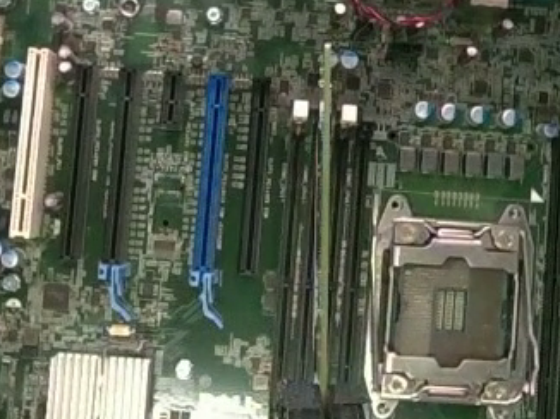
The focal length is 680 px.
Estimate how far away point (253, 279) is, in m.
0.32
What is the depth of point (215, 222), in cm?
31.1
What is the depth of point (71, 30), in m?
0.32
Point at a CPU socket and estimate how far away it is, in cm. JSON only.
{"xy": [452, 320], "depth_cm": 31.4}
